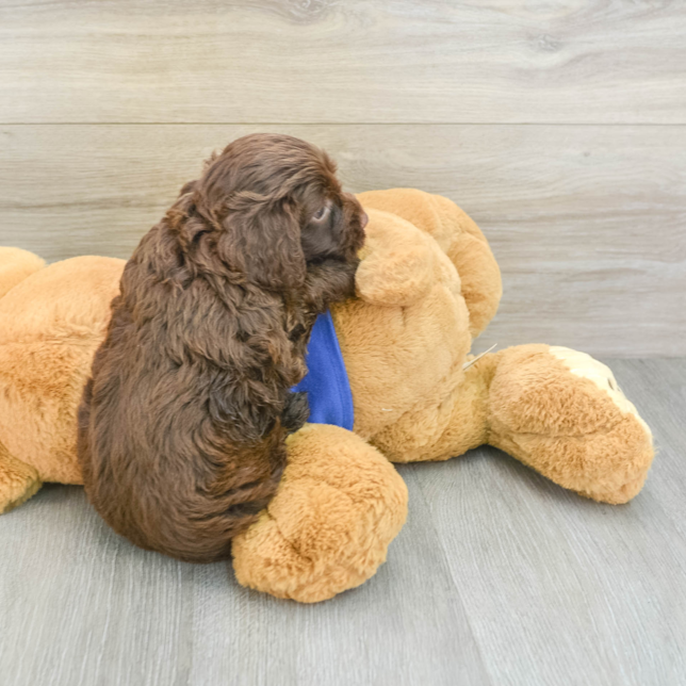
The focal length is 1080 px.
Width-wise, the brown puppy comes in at 0.116 m.
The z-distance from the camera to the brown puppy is 0.619 m.
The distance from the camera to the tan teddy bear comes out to 0.670 m.
